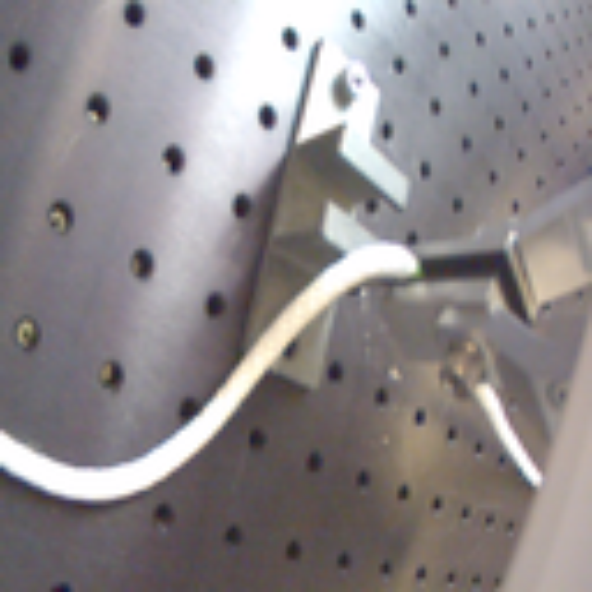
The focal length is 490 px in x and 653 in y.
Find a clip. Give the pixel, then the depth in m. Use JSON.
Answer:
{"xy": [330, 173], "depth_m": 0.151}

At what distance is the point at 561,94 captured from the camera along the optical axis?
29.2cm

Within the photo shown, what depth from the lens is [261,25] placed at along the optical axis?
15.2 centimetres

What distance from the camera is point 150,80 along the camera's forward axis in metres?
0.131

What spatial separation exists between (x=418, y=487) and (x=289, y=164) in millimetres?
119

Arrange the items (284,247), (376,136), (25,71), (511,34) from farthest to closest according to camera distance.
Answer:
(511,34) > (376,136) > (284,247) > (25,71)

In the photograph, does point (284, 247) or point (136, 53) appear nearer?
point (136, 53)

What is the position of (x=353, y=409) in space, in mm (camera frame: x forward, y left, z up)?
(179, -20, -31)

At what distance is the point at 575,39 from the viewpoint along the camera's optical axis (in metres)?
0.313

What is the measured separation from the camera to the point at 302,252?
0.148 m

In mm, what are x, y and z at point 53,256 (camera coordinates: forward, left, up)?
(116, 65, 8)

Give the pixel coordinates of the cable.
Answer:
(265, 353)

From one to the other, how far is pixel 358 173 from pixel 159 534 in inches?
3.95

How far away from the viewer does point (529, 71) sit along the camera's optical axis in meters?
0.263

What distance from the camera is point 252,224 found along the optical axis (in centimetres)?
15.2

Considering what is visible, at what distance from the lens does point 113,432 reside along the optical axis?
0.127 metres

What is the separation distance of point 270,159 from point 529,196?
176 millimetres

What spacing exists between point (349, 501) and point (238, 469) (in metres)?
0.050

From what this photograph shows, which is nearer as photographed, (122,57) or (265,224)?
(122,57)
